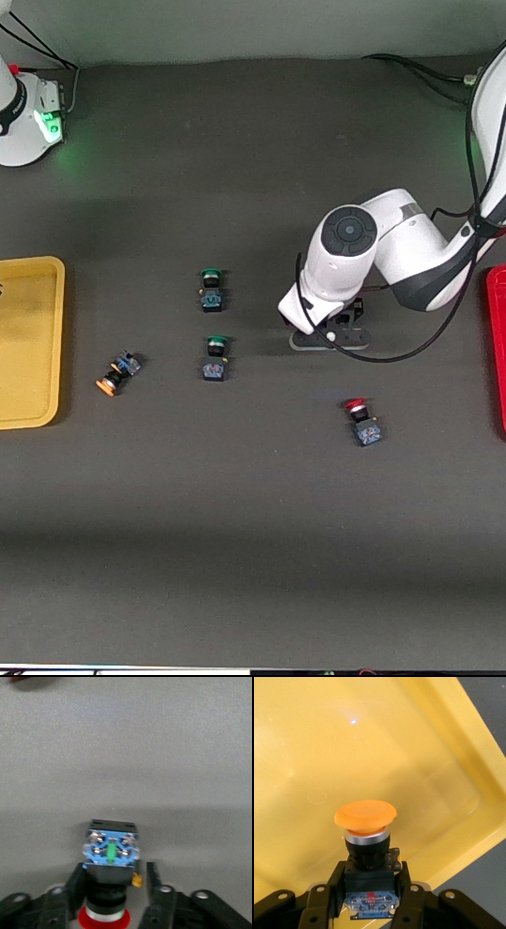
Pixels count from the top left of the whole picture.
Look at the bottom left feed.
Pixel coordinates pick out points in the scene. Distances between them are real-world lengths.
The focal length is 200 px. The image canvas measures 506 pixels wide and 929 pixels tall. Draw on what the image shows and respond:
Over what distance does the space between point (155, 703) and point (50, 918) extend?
0.15 meters

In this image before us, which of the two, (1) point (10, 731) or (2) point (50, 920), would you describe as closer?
(2) point (50, 920)

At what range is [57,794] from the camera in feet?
0.51

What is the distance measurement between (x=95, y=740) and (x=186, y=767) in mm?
72

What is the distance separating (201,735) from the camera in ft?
0.50

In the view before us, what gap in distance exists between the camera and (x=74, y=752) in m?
0.15

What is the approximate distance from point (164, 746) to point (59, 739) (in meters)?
0.08

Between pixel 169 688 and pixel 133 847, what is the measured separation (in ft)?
0.38

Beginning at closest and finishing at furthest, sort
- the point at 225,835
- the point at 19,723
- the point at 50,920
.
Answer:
the point at 50,920
the point at 19,723
the point at 225,835

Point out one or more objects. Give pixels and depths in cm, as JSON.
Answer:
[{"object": "red button", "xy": [107, 886], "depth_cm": 13.5}]

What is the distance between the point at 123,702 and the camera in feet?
0.48

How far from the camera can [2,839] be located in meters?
0.16

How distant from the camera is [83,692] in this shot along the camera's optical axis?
14.5 cm

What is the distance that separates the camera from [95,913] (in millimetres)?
135

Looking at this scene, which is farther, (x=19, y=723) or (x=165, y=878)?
(x=165, y=878)

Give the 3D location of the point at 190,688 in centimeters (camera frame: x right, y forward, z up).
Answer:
(4.7, 14.8, 8.4)

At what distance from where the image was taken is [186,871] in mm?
170

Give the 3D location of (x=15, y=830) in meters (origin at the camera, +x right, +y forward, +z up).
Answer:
(-0.086, 0.158, -0.021)
